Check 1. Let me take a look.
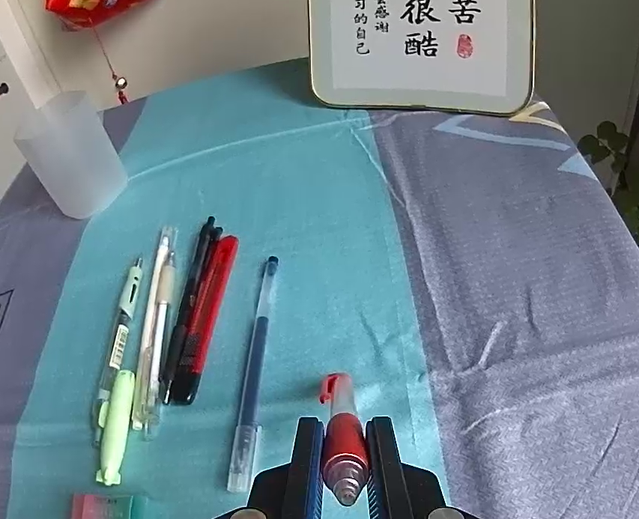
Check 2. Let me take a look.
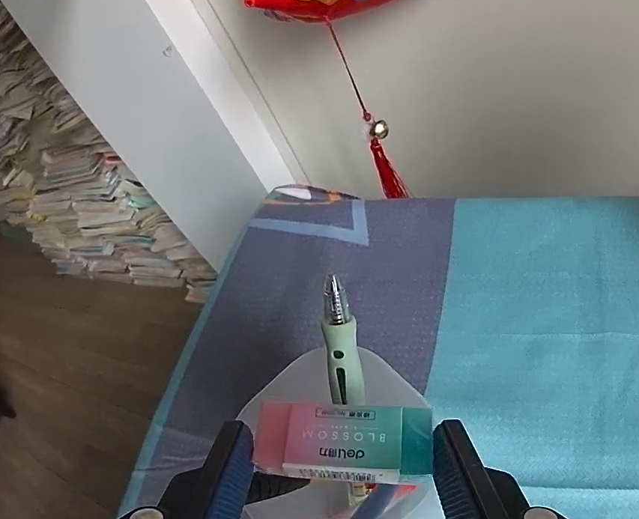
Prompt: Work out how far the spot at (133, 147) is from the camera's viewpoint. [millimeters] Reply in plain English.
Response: The z-distance from the camera to the spot at (133, 147) is 632 millimetres.

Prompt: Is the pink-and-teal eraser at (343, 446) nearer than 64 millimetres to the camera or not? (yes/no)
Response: No.

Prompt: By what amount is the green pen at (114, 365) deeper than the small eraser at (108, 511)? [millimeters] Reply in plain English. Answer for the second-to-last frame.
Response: The range offset of the green pen at (114, 365) beyond the small eraser at (108, 511) is 60 millimetres.

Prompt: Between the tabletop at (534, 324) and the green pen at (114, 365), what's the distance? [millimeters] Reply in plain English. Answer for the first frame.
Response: The real-world distance between the tabletop at (534, 324) and the green pen at (114, 365) is approximately 236 millimetres.

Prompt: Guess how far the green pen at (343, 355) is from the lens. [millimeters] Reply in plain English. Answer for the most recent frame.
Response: The camera sees the green pen at (343, 355) at a depth of 141 millimetres.

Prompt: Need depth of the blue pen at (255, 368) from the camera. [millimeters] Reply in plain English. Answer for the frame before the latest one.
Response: From where the picture was taken, the blue pen at (255, 368) is about 231 millimetres away.

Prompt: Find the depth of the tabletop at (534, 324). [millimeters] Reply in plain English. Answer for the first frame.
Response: The image puts the tabletop at (534, 324) at a depth of 221 millimetres.

